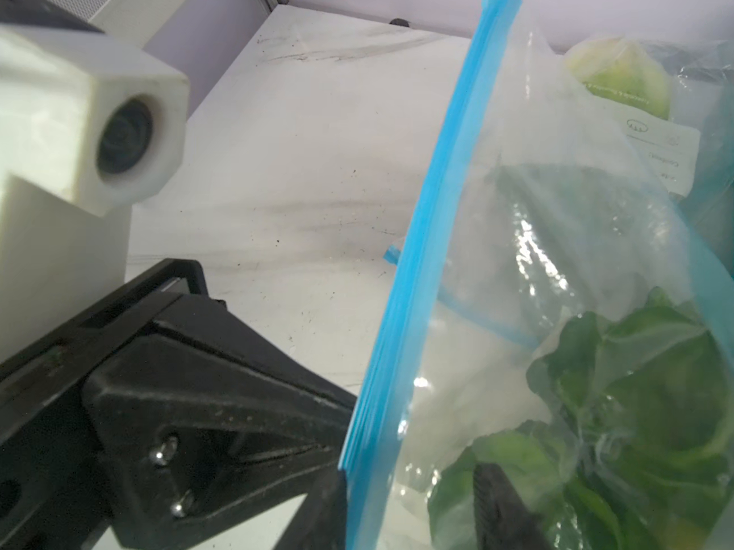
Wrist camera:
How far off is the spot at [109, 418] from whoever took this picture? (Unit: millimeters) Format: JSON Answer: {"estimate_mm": 106}
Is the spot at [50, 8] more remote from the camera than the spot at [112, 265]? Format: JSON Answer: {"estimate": false}
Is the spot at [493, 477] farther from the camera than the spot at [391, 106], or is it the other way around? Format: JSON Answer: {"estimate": "spot at [391, 106]"}
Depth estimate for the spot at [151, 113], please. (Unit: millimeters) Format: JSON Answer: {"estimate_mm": 97}
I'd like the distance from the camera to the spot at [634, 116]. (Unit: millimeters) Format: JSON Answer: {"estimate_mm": 247}
